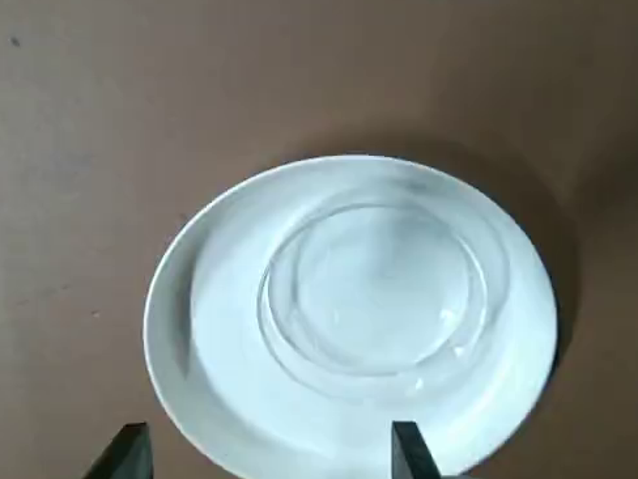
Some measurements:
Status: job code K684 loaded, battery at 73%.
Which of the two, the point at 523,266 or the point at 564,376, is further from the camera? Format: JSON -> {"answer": "point at 564,376"}
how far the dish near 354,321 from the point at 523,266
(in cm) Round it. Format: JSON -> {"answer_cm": 8}
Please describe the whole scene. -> A round white dish sits on a plain brown surface, with a clear round piece resting inside it. Two dark gripper tips show at the bottom edge, and a soft shadow falls to the upper right of the dish.
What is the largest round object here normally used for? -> It is normally used for holding or serving food.
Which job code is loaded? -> The loaded job code is K684.
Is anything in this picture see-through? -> Yes, the inner round piece.
